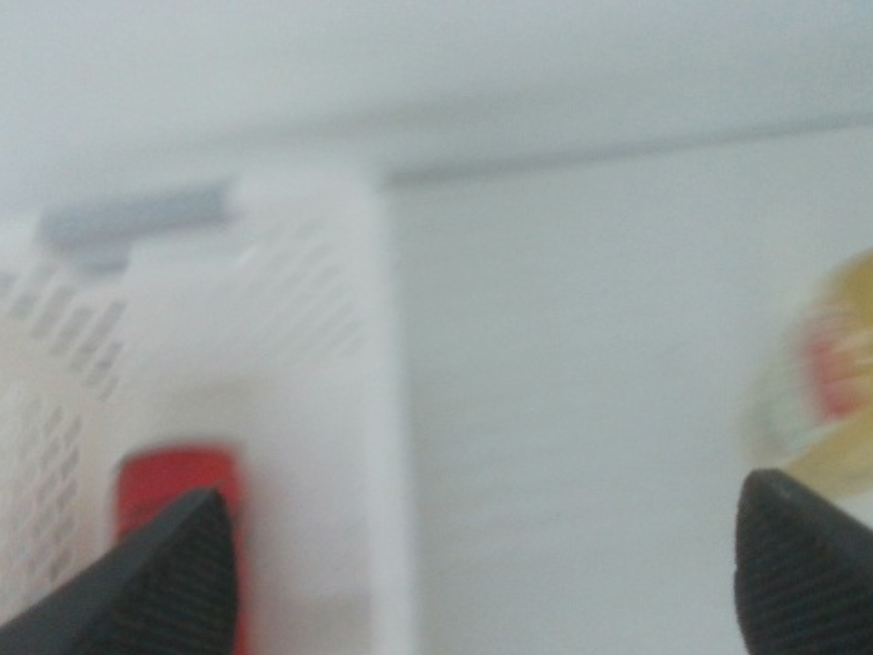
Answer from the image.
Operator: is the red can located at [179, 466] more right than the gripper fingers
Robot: No.
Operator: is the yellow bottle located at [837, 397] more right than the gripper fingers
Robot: Yes.
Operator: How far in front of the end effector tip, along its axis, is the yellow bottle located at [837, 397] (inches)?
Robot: 6.5 inches.
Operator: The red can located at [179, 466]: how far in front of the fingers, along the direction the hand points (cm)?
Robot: 22.4 centimeters.
